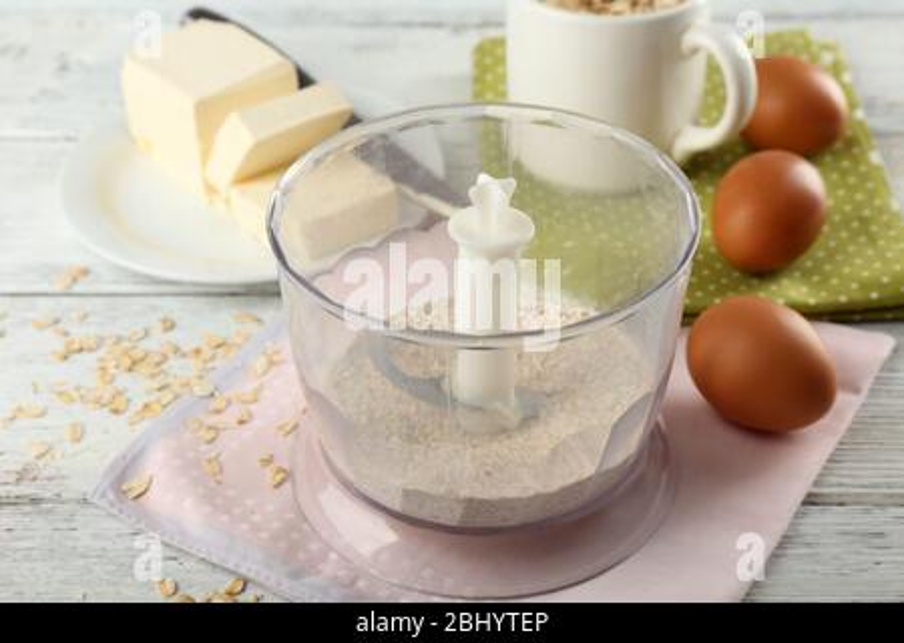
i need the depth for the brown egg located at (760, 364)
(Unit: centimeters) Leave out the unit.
80.0
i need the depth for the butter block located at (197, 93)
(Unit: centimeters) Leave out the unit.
96.8
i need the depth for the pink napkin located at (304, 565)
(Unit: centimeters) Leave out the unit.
77.4
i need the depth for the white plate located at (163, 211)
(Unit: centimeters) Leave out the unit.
96.7
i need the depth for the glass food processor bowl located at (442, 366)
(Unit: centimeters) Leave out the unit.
76.5
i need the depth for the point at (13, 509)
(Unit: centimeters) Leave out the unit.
80.8
